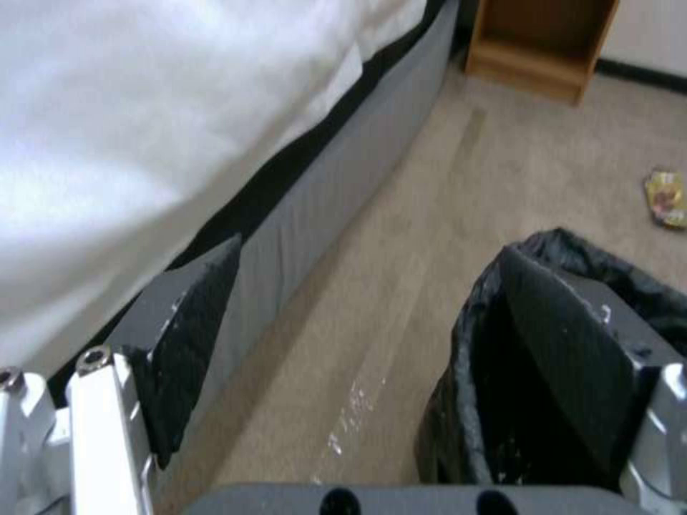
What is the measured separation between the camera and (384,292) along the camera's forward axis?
0.679 metres

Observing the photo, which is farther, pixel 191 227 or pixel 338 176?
pixel 338 176

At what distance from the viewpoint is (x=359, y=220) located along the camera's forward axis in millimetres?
797

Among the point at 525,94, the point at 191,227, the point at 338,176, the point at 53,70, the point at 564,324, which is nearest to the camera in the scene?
the point at 564,324

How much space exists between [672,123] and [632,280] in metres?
1.248

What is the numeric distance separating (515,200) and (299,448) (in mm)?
697

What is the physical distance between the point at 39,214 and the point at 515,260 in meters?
0.218

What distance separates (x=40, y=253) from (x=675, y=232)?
3.788ft

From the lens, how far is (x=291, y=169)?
480 millimetres

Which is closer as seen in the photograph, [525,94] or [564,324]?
[564,324]

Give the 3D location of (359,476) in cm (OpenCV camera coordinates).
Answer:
(2.4, 23.1, 48.3)

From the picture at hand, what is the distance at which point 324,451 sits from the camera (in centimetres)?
49.8

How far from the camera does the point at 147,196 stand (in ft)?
0.727

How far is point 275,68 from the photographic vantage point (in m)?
0.300

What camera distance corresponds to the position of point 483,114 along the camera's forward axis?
1.149 m

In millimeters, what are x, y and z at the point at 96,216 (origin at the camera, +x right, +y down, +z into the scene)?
(-139, -17, 195)

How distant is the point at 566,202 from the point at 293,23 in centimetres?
83.8

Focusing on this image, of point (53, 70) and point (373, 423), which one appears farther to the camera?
point (373, 423)

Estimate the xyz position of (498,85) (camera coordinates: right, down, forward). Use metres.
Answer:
(0.579, -0.474, 1.287)

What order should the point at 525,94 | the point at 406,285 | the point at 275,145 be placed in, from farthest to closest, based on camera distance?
1. the point at 525,94
2. the point at 406,285
3. the point at 275,145

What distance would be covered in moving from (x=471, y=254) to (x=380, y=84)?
33.2 cm

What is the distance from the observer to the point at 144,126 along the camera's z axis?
209mm

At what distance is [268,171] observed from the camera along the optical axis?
16.71 inches
